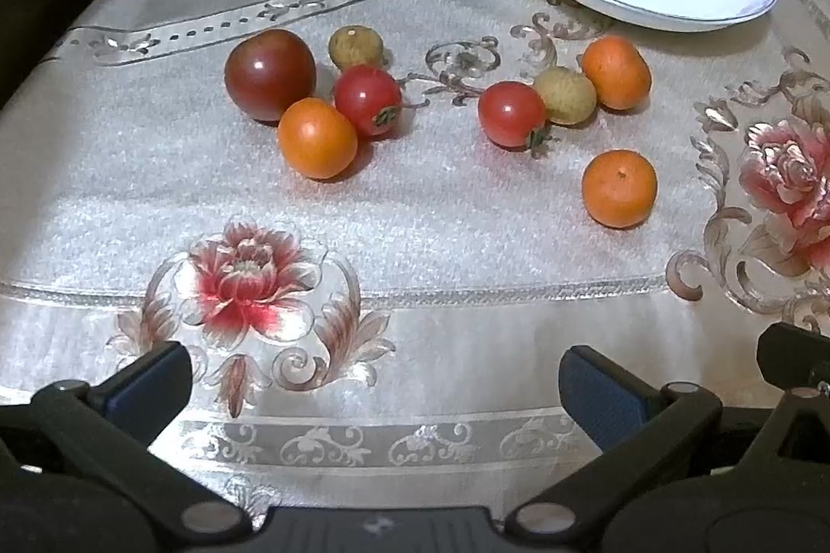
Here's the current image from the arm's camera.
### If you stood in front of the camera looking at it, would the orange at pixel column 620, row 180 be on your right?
No

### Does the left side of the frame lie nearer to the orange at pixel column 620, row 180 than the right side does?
No

